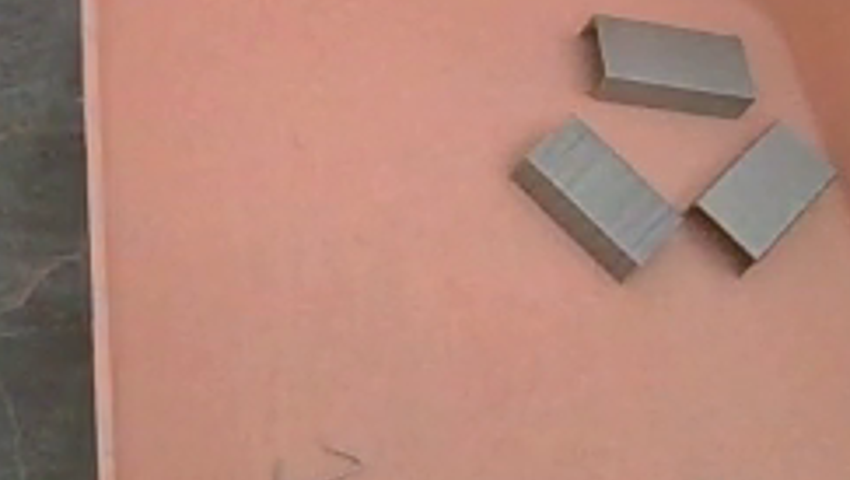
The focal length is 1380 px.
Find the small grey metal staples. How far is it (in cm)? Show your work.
Pixel: (596, 197)
Endpoints: (538, 140), (652, 254)
Apparent size = sqrt((652 - 538)**2 + (254 - 140)**2) = 161 px
Actual size ~ 2.3 cm
Distance = focal length * actual size / apparent size = 1380 * 2.3 / 161 = 19.7 cm
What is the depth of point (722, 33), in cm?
22.4
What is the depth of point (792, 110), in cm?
22.5
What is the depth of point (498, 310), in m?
0.19
